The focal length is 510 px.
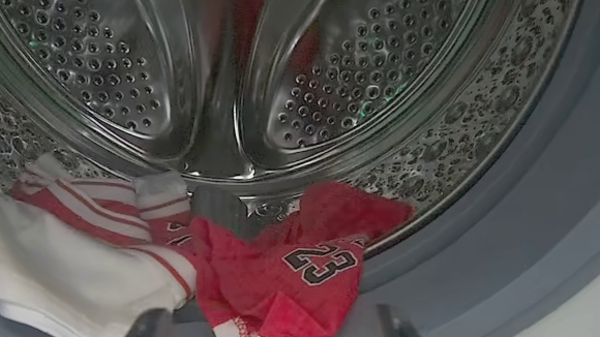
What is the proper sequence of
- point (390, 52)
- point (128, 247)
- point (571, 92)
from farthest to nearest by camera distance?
1. point (390, 52)
2. point (128, 247)
3. point (571, 92)

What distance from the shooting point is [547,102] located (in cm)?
20.3

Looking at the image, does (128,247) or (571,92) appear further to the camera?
(128,247)

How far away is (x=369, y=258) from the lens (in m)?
0.26

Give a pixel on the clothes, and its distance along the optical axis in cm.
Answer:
(283, 284), 23.6 cm

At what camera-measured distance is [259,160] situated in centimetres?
51.7

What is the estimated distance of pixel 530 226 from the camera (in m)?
0.19

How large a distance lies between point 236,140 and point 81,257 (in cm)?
28.3

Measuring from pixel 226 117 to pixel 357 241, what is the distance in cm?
26.5

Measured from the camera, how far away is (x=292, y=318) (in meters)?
0.22

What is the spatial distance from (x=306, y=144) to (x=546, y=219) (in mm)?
339

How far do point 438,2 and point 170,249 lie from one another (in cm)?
32.8

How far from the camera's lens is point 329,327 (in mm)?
218

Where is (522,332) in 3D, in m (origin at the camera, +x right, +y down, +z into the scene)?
(0.091, 0.068, 0.208)

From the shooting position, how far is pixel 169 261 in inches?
10.00

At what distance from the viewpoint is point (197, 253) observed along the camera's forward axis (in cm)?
26.4

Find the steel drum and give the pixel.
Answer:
(64, 25)

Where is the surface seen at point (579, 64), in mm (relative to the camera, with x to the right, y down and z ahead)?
(98, -36, 191)

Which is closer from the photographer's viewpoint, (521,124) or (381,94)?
(521,124)
